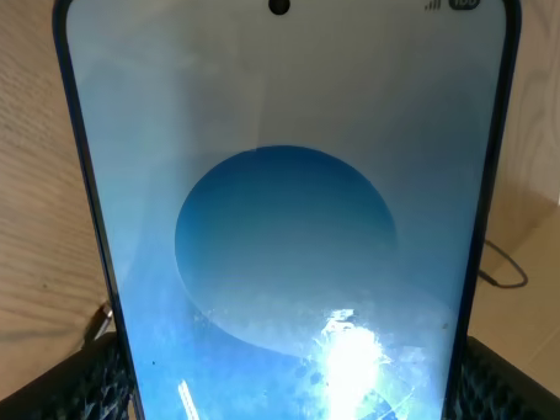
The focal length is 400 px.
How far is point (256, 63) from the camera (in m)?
0.07
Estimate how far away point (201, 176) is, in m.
0.07
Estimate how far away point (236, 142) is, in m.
0.07
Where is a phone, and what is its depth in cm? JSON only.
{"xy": [287, 116], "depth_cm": 7.0}
